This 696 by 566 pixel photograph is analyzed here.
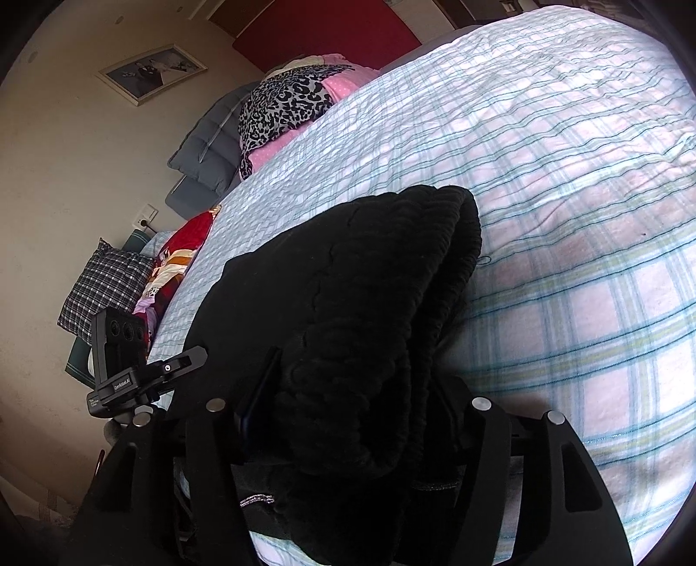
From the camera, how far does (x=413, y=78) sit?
0.393 metres

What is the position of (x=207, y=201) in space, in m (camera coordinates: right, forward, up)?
(-0.814, 1.382, 0.495)

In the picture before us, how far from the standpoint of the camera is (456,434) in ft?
0.209

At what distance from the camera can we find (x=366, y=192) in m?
0.273

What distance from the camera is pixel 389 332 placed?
0.081m

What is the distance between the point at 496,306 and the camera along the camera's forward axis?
9.9 cm

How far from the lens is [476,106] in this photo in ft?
0.725

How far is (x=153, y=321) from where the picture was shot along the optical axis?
1.989 ft

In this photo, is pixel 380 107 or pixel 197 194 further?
pixel 197 194

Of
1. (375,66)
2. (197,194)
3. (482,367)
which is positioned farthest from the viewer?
(375,66)

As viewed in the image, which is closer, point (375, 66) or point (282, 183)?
point (282, 183)

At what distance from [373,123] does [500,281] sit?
40.6 cm

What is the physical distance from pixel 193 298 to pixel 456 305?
1.829 feet

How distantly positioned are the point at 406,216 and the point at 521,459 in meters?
0.098

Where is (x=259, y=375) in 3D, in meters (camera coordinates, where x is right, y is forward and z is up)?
(-0.029, 0.085, -0.031)

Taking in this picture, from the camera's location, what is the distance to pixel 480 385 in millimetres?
87

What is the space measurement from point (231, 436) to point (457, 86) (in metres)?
0.433
